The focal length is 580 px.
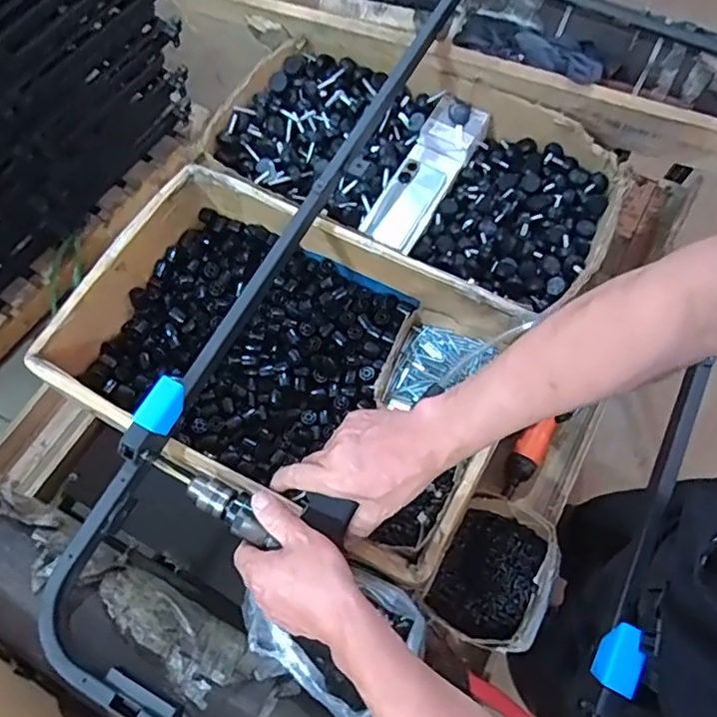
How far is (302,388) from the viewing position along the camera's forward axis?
81.7 cm

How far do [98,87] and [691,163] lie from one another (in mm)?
1782

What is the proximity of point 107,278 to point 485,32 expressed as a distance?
69.8 cm

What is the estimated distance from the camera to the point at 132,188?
5.841 feet

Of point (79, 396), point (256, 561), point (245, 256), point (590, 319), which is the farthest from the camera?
point (245, 256)

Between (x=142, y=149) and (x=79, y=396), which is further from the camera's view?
(x=142, y=149)

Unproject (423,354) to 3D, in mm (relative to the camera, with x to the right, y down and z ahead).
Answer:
(93, -6, 833)

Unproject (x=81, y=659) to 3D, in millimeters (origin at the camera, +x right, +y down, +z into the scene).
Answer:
(-257, 280, 543)

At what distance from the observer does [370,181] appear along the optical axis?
91.9 cm

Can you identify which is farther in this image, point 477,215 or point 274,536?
point 477,215

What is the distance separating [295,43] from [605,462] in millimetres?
1183

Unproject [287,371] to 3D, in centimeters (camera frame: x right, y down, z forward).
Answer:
(-10.1, 1.9, 82.2)

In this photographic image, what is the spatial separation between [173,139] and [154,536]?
55.77 inches

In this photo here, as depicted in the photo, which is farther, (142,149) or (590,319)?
(142,149)

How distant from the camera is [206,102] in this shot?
206.9cm

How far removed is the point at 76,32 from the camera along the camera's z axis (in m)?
1.804

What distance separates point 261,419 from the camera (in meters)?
0.816

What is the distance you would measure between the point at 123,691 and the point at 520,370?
442 mm

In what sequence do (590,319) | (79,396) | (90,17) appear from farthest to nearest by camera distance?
(90,17)
(79,396)
(590,319)

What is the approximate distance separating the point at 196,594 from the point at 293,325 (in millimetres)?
397

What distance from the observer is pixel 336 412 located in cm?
81.6

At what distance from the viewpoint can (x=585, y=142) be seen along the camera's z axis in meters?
0.867

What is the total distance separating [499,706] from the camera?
0.689m
